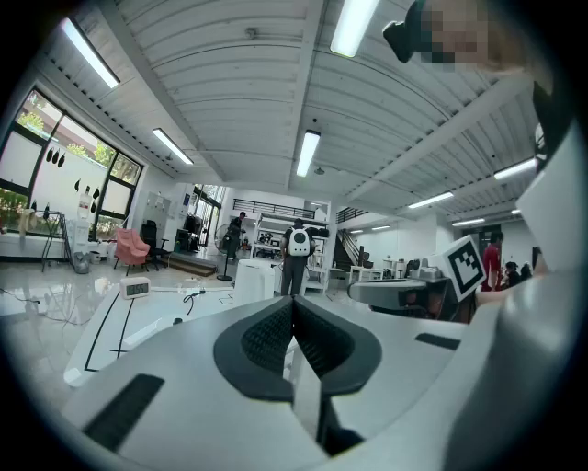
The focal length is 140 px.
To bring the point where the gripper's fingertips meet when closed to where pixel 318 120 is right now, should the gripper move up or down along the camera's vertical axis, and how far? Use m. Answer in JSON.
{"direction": "up", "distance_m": 1.620}

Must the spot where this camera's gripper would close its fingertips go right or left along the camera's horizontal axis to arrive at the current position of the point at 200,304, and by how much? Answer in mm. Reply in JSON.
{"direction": "left", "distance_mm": 421}

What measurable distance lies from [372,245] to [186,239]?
24.515 ft

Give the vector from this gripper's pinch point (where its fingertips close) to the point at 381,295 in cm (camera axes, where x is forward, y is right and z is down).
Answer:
(4.1, 10.8, 3.0)

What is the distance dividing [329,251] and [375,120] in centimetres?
315.0

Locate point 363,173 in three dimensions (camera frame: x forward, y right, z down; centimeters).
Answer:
(270.9, 156.0, -126.9)

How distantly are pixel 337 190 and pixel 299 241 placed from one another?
248.1 cm

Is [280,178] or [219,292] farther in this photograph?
[280,178]

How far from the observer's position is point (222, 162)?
3009 mm

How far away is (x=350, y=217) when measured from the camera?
5.451m

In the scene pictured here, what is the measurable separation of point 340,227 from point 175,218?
6.106 metres

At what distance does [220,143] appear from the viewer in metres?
2.293

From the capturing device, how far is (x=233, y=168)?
3.320 metres

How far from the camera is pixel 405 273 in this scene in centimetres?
407.1

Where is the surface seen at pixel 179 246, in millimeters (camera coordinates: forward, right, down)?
(3782, -3663, 511)

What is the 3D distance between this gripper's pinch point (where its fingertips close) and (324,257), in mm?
3842

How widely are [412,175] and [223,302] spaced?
3634 millimetres

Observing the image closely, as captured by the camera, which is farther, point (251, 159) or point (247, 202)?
point (247, 202)

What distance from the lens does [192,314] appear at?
1.395ft

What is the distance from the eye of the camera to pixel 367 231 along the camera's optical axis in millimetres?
5963

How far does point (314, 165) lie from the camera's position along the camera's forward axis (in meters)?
2.779

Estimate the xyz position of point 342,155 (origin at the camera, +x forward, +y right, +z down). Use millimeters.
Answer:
(2322, 938, -1411)

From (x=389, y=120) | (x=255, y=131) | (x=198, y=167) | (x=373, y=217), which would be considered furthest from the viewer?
(x=373, y=217)

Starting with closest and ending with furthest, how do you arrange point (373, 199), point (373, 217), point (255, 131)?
1. point (255, 131)
2. point (373, 199)
3. point (373, 217)

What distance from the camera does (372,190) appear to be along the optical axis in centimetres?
335.7

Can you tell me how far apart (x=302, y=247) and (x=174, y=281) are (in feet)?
8.684

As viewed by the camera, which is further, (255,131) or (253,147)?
(253,147)
